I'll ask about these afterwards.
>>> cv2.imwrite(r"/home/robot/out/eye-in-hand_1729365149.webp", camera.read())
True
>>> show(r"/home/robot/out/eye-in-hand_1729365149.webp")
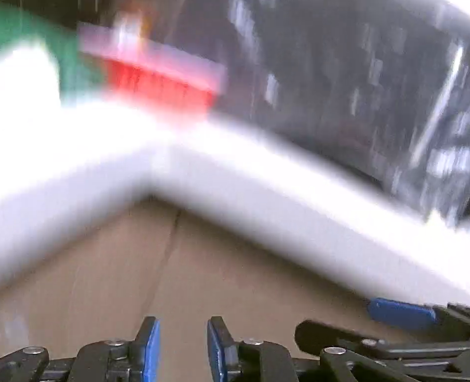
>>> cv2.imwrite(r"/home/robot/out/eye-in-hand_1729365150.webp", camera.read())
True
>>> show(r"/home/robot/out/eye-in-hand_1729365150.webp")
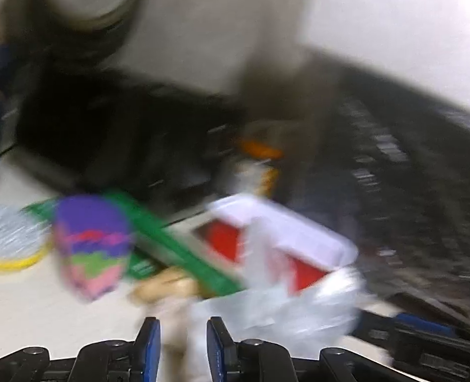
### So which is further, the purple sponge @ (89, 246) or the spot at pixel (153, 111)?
spot at pixel (153, 111)

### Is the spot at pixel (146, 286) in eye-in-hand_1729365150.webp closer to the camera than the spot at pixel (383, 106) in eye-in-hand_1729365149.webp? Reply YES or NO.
YES

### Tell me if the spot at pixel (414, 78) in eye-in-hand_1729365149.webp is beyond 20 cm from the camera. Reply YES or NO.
YES

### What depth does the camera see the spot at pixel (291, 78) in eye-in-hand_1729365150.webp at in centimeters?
75.3

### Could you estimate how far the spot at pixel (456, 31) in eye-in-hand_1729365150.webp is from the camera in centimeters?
35.1

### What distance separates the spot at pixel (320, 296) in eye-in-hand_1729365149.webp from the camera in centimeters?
33.7

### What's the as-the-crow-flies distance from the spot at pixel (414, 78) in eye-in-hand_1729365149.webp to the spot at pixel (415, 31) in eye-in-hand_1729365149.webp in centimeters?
5.8

